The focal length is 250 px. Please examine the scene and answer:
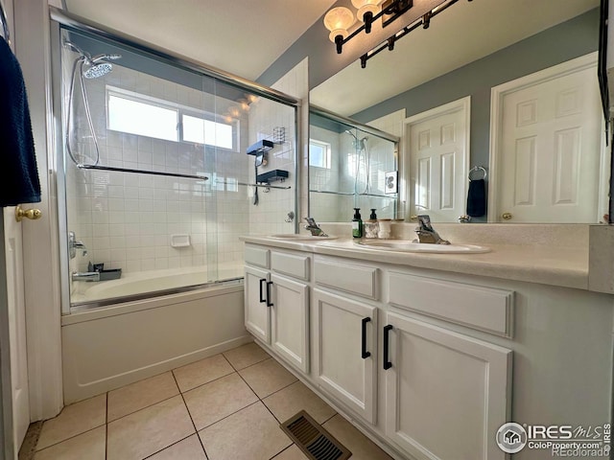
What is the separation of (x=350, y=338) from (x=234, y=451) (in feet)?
2.24

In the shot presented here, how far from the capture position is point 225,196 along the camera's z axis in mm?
2477

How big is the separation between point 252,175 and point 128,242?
1338 millimetres

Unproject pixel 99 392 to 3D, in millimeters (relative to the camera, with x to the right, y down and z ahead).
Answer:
(-1160, 908, 1382)

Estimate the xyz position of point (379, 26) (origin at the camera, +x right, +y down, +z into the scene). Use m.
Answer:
(0.45, -1.26, 1.53)

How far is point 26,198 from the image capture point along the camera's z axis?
0.76 m

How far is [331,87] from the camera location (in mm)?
1848

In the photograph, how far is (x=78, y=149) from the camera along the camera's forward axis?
180 centimetres

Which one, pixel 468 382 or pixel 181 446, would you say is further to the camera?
pixel 181 446

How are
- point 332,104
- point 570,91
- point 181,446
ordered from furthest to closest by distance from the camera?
1. point 332,104
2. point 181,446
3. point 570,91

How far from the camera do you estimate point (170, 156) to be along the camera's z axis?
2.48m

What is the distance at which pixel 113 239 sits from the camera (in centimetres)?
224

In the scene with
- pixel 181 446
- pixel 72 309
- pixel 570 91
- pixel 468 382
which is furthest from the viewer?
pixel 72 309

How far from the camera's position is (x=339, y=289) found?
3.46 feet

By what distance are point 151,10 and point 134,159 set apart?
119 cm

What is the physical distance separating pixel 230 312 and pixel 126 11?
93.5 inches

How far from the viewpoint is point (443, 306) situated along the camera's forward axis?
723 mm

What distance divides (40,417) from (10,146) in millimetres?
1318

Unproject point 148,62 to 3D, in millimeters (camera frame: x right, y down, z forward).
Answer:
(-1332, -1404, 2076)

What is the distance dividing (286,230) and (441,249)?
4.92 ft

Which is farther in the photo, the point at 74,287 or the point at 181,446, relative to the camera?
the point at 74,287

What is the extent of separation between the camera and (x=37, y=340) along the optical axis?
1187 mm
